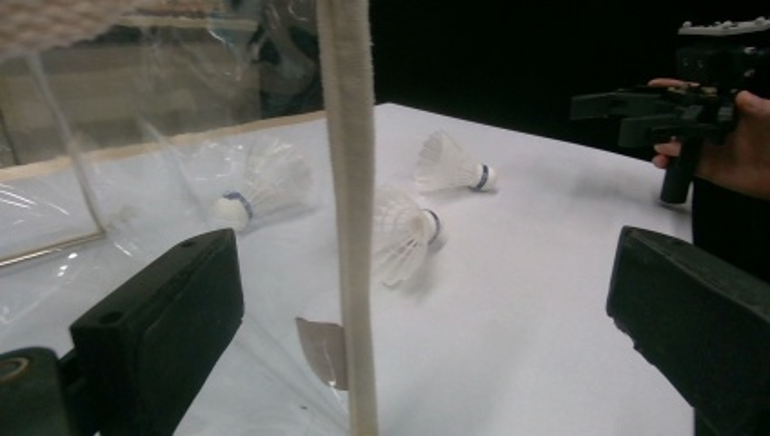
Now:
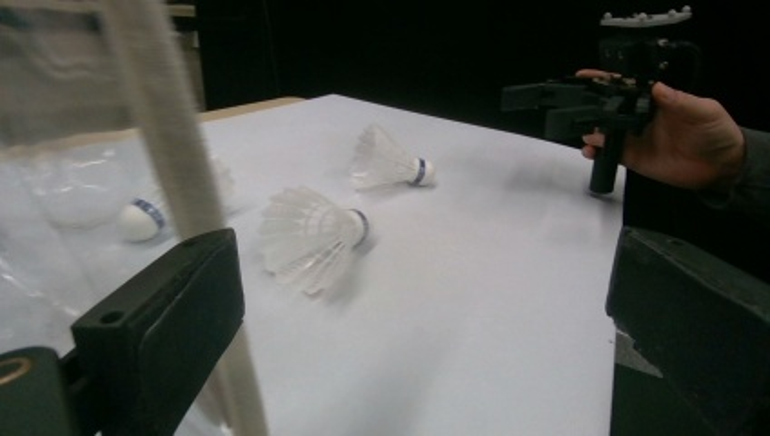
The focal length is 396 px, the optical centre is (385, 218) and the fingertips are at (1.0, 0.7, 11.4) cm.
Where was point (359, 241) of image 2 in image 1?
[431, 239]
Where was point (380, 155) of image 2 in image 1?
[445, 160]
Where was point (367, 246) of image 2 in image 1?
[437, 244]
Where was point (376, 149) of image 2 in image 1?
[442, 155]
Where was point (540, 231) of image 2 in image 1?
[608, 238]
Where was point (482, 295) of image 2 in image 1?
[553, 295]
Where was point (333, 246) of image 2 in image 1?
[406, 243]
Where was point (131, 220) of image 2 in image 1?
[227, 211]
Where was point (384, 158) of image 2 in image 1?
[448, 164]
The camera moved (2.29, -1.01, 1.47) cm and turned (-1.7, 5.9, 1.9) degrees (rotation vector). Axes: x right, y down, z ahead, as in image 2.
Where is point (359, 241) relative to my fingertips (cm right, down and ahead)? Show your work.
In image 1: (431, 239)
Lens distortion: small
With the camera's turn undone = (431, 239) rotated by (1.7, -5.9, -1.9) degrees = (390, 226)
Shift in x = 390 - 359 = 31 px
Pixels from centre = 390 - 385 = 5 px
Depth = (focal length * move right - pixels from centre * move ahead) / shift = (396 * 2.29 - 5 * 1.47) / 31 = (906.84 - 7.35) / 31 = 899.49 / 31 = 29.0 cm
Right of the camera = (x - centre x) * depth / focal length = (359 - 385) * 29.0 / 396 = -1.9 cm
Down from the camera = (y - centre y) * depth / focal length = (241 - 218) * 29.0 / 396 = 1.7 cm
Offset = (right, down, depth) - fingertips = (-1.9, 1.7, 29.0) - (1.0, 0.7, 11.4) = (-2.9, 1.0, 17.6) cm
If I closed now, would that point be between the fingertips? no
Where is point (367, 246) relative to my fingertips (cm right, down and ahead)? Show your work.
In image 1: (437, 244)
Lens distortion: small
With the camera's turn undone = (437, 244) rotated by (1.7, -5.9, -1.9) degrees = (397, 231)
Shift in x = 397 - 367 = 30 px
Pixels from centre = 397 - 385 = 12 px
Depth = (focal length * move right - pixels from centre * move ahead) / shift = (396 * 2.29 - 12 * 1.47) / 30 = (906.84 - 17.64) / 30 = 889.2 / 30 = 29.6 cm
Right of the camera = (x - centre x) * depth / focal length = (367 - 385) * 29.6 / 396 = -1.3 cm
Down from the camera = (y - centre y) * depth / focal length = (246 - 218) * 29.6 / 396 = 2.1 cm
Offset = (right, down, depth) - fingertips = (-1.3, 2.1, 29.6) - (1.0, 0.7, 11.4) = (-2.3, 1.4, 18.2) cm
If I closed now, would that point be between the fingertips? no
